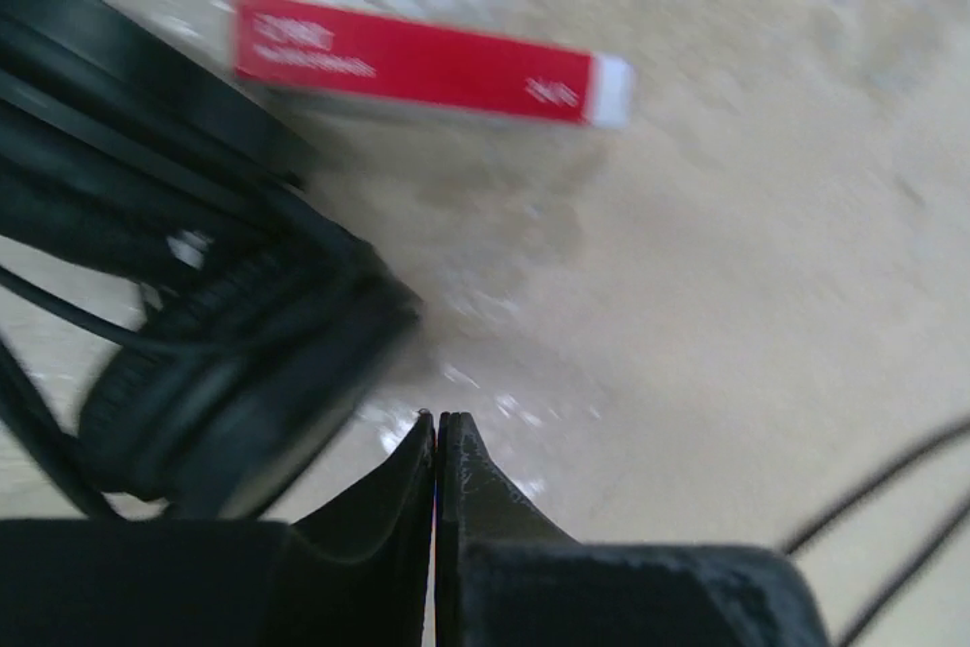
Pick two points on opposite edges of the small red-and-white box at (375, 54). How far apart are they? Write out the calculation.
Physical span ≈ 7.5 cm
Opposite edges: (235, 37), (632, 88)
Apparent span = √((632 − 235)² + (88 − 37)²) = 400 px
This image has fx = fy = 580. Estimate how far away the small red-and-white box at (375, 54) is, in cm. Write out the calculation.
Depth = focal length × physical span ÷ apparent span = 580 × 7.5 ÷ 400 = 10.9 cm
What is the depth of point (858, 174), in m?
0.18
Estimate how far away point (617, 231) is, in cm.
16.6
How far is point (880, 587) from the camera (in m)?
0.24
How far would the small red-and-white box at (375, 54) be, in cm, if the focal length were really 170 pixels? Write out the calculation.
Depth = focal length × physical span ÷ apparent span = 170 × 7.5 ÷ 400 = 3.2 cm
